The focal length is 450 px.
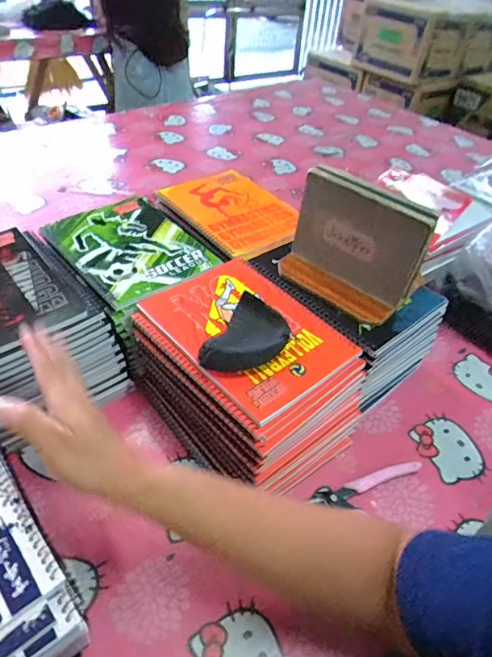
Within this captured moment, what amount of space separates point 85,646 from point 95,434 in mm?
183

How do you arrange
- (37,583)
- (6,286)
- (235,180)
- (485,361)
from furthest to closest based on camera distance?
(235,180), (485,361), (6,286), (37,583)

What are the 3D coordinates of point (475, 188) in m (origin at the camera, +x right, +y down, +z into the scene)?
(0.529, -0.323, 1.043)

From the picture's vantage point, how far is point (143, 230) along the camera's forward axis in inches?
23.55

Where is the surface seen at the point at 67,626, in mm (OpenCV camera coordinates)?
(-114, 191, 289)

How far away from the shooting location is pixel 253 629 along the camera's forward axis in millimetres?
382

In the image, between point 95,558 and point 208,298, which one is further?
point 208,298

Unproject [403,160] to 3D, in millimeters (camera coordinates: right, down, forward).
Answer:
(389, -415, 1116)

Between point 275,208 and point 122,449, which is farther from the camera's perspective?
point 275,208

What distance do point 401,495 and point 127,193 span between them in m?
0.725

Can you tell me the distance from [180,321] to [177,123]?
923 mm

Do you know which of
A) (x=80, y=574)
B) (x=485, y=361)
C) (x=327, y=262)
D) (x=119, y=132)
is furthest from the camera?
(x=119, y=132)

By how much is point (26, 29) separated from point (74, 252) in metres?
1.883

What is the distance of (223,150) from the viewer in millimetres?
1089

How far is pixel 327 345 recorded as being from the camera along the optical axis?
471mm

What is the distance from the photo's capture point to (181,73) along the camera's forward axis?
193.0 centimetres

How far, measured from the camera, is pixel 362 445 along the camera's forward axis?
52.7 cm

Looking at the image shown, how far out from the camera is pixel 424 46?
2.078 metres

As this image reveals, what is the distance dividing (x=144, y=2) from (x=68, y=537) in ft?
6.153

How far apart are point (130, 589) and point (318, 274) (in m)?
0.379

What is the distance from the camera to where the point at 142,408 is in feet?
1.731

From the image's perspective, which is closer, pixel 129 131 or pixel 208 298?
pixel 208 298

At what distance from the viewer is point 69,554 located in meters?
0.407
